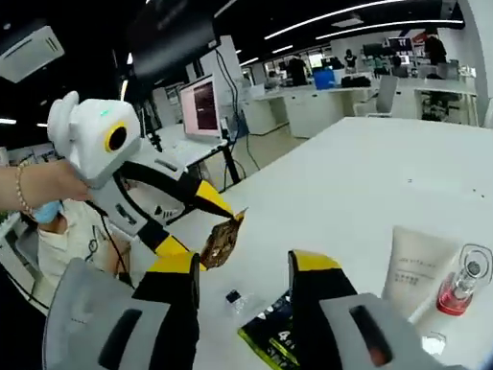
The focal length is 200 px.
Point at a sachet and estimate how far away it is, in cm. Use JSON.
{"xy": [222, 241], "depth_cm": 17.4}
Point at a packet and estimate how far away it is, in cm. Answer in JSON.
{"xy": [270, 332], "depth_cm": 20.8}
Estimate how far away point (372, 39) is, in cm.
376.8
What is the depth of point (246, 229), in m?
0.452
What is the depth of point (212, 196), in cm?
21.2
